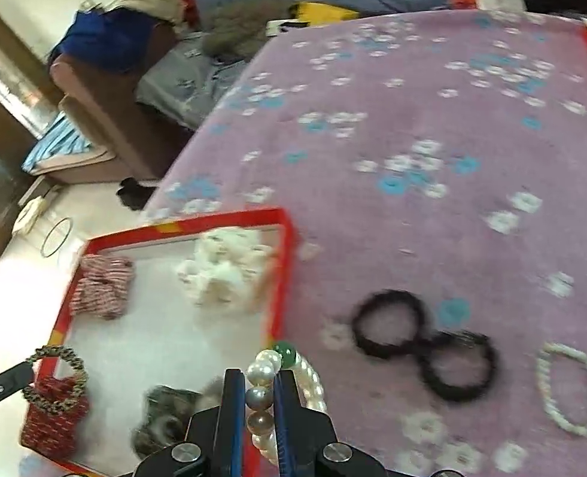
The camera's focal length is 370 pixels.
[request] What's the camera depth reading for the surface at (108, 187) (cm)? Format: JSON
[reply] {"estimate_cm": 228.7}
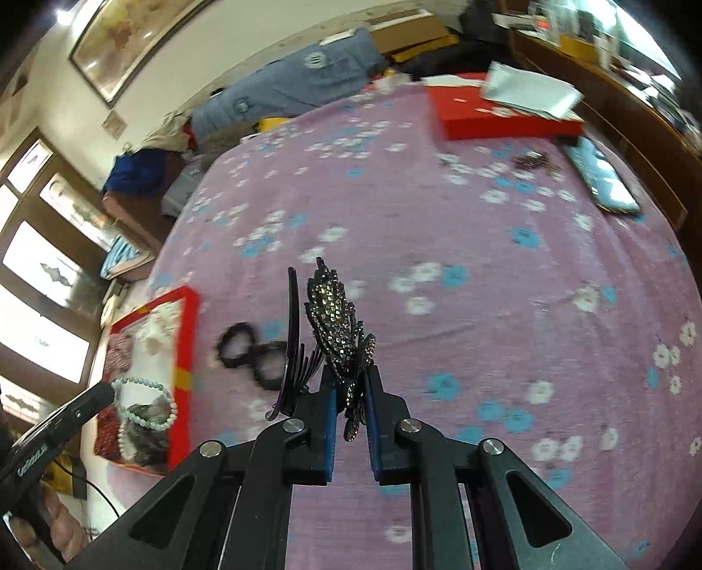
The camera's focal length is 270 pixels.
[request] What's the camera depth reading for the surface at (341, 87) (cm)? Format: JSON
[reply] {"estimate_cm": 114.4}
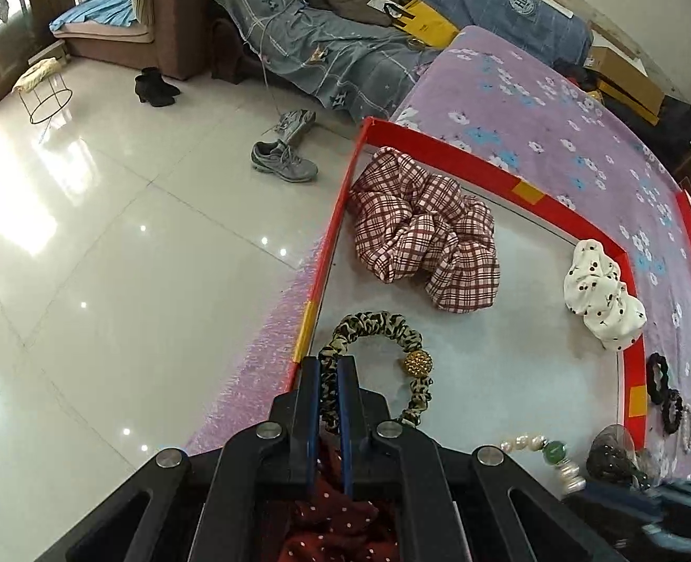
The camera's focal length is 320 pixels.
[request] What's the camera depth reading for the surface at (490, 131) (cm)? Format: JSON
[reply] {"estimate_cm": 27.0}
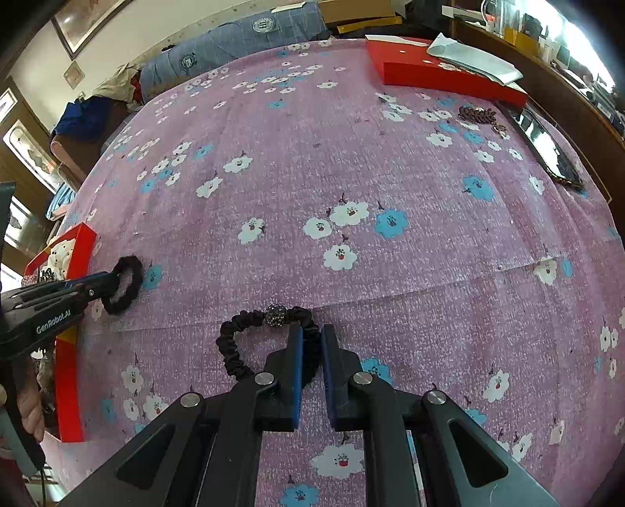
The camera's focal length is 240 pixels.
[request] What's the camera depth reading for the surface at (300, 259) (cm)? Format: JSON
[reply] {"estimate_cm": 15.1}
